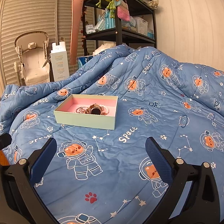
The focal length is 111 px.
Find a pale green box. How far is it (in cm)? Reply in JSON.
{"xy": [85, 120], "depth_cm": 33.0}
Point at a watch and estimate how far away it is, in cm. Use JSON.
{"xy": [95, 111], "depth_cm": 37.6}
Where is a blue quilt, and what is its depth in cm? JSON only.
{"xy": [145, 130], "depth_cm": 30.9}
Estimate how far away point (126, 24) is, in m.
0.81
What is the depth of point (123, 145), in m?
0.27
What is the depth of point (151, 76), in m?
0.49
